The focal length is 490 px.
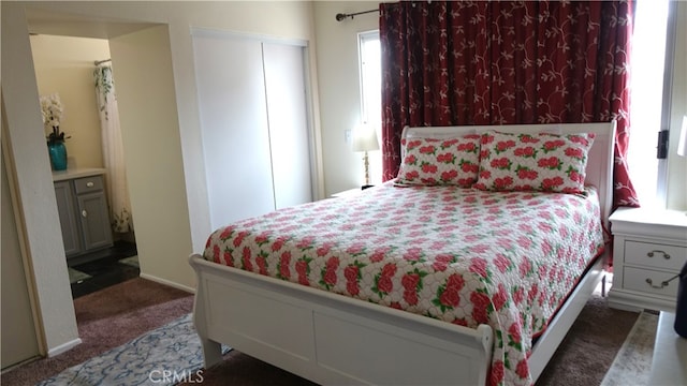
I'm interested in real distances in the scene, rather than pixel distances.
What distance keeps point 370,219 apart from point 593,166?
1671 mm

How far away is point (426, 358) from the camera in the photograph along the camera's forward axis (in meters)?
1.73

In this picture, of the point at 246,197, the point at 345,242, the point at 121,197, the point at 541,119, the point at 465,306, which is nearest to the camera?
the point at 465,306

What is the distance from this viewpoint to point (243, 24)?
3812 millimetres

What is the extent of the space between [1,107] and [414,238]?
86.3 inches

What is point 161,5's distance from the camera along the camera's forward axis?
3.25 m

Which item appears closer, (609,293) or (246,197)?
(609,293)

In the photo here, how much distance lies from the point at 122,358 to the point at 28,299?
0.62 m

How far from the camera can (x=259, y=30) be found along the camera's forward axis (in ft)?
13.0

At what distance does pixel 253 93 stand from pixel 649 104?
2.86 metres

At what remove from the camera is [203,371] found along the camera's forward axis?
249 centimetres

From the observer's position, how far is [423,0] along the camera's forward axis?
3766 millimetres

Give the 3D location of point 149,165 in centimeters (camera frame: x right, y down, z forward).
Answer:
(-146, -21, 367)

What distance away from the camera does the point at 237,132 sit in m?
3.89

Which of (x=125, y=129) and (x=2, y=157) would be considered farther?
(x=125, y=129)

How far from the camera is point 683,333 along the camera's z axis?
1.16 m

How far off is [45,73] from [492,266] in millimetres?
4460

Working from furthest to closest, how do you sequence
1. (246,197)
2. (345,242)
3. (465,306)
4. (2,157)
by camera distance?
(246,197), (2,157), (345,242), (465,306)

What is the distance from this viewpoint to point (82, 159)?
480 centimetres

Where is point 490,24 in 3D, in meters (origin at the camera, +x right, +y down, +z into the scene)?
(1.05, -1.22, 3.50)

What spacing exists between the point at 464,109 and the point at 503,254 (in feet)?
6.82

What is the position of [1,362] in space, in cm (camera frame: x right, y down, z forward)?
(-183, 91, 260)

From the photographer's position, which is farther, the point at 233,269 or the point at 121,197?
the point at 121,197
